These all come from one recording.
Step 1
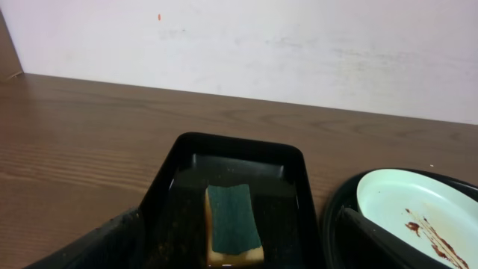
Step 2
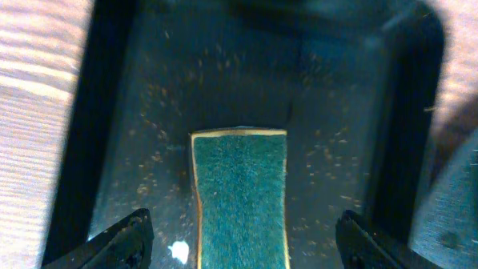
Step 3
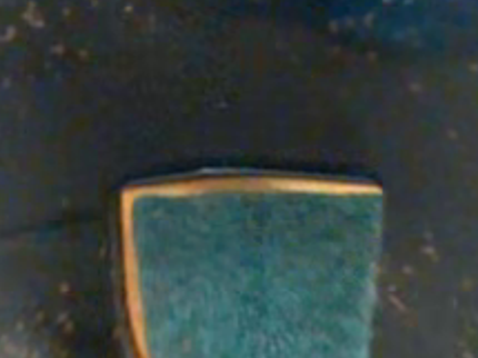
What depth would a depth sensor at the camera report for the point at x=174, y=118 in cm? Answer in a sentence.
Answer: The estimated depth of the point at x=174, y=118 from the camera is 16.9 centimeters.
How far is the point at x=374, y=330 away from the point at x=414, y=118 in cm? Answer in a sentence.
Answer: The vector from the point at x=374, y=330 to the point at x=414, y=118 has a length of 5.2 centimeters.
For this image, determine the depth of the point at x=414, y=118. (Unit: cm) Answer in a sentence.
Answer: Looking through the camera, the point at x=414, y=118 is about 17.6 centimeters away.
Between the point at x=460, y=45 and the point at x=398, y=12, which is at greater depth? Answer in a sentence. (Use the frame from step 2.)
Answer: Comparing the point at x=398, y=12 and the point at x=460, y=45, the more distant object is the point at x=460, y=45.
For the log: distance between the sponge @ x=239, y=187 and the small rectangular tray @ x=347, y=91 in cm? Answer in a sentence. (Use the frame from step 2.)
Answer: From the sponge @ x=239, y=187 to the small rectangular tray @ x=347, y=91 it is 9.8 centimeters.
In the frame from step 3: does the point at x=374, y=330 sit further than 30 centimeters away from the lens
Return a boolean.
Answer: false
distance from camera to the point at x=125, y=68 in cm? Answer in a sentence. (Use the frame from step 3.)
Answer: By my estimate, the point at x=125, y=68 is 16.9 centimeters from the camera.
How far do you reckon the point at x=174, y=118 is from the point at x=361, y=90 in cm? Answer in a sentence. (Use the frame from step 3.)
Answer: Taking depth into account, the point at x=174, y=118 and the point at x=361, y=90 are 4.5 centimeters apart.
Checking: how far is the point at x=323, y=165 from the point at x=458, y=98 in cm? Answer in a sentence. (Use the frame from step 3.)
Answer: The 3D distance between the point at x=323, y=165 and the point at x=458, y=98 comes to 3.7 centimeters.
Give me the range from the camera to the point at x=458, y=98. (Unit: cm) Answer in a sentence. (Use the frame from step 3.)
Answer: The range from the camera to the point at x=458, y=98 is 17.8 centimeters.
